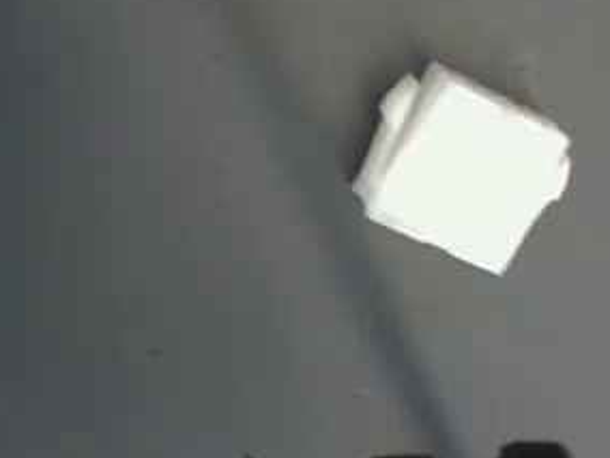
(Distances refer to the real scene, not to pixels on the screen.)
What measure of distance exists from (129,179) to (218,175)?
1.3 centimetres

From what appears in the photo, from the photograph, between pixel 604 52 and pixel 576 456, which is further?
pixel 576 456

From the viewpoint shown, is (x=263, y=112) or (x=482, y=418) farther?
(x=482, y=418)

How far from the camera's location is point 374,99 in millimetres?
196

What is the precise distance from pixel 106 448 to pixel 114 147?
5.2 centimetres

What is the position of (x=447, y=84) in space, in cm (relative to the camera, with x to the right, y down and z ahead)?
(2.1, -2.1, 18.8)

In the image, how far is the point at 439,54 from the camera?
0.195 meters

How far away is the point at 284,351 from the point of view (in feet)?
0.698

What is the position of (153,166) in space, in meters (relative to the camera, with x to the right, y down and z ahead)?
(-0.022, -0.009, 0.195)

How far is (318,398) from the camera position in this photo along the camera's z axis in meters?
0.218

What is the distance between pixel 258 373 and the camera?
21.4 cm

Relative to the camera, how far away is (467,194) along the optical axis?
0.637ft

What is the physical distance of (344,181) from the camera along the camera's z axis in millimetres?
202

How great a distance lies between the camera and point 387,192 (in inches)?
7.61

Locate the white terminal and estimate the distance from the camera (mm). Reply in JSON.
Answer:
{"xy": [465, 166], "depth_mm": 192}

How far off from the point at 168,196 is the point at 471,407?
0.066 m

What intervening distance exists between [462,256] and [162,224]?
0.046 m
